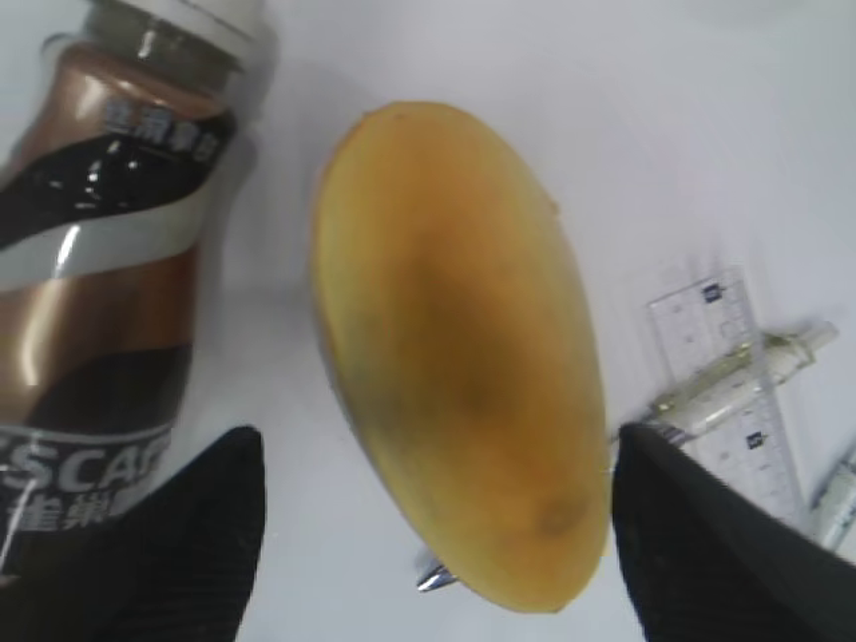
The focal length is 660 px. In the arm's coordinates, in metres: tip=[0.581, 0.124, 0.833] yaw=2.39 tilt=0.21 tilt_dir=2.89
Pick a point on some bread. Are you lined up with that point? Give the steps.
Bread: at (455, 353)
Where the gripper would land: (433, 452)
Error right in the picture: about 0.003 m
Error up in the picture: about 0.020 m
Picture right, in the arm's axes = (cos(yaw), sin(yaw)) = (cos(2.39), sin(2.39)) = (-0.731, 0.683)
Picture up, in the arm's axes = (-sin(yaw), cos(yaw)) = (-0.683, -0.731)
Move = error right * picture right + error up * picture up = 0.003 * (-0.731, 0.683) + 0.020 * (-0.683, -0.731) = (-0.016, -0.013) m
Goal = tip + move = (0.581, 0.124) + (-0.016, -0.013) = (0.565, 0.111) m
Length of the move = sqrt((-0.016)^2 + (-0.013)^2) = 0.021 m
Lined up (within 0.02 m)? 0.021 >= 0.02, so no
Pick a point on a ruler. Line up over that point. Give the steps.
Ruler: at (722, 388)
Where the gripper would land: (433, 452)
Error right in the picture: about 0.094 m
Error up in the picture: about -0.013 m (measured in the arm's xy plane; from this camera angle, the point appears above the landing spot)
Picture right, in the arm's axes = (cos(yaw), sin(yaw)) = (cos(2.39), sin(2.39)) = (-0.731, 0.683)
Picture up, in the arm's axes = (-sin(yaw), cos(yaw)) = (-0.683, -0.731)
Move = error right * picture right + error up * picture up = 0.094 * (-0.731, 0.683) + (-0.013) * (-0.683, -0.731) = (-0.060, 0.074) m
Goal = tip + move = (0.581, 0.124) + (-0.060, 0.074) = (0.521, 0.198) m
Length of the move = sqrt((-0.060)^2 + 0.074^2) = 0.095 m
Lined up to begin with (within 0.02 m)? 0.095 >= 0.02, so no
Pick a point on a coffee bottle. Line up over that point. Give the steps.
Coffee bottle: at (114, 256)
Where the gripper would land: (433, 452)
Error right in the picture: about -0.059 m
Error up in the picture: about 0.037 m
Picture right, in the arm's axes = (cos(yaw), sin(yaw)) = (cos(2.39), sin(2.39)) = (-0.731, 0.683)
Picture up, in the arm's axes = (-sin(yaw), cos(yaw)) = (-0.683, -0.731)
Move = error right * picture right + error up * picture up = -0.059 * (-0.731, 0.683) + 0.037 * (-0.683, -0.731) = (0.018, -0.067) m
Goal = tip + move = (0.581, 0.124) + (0.018, -0.067) = (0.599, 0.057) m
Length of the move = sqrt(0.018^2 + (-0.067)^2) = 0.069 m
Lined up to begin with (within 0.02 m)? 0.069 >= 0.02, so no
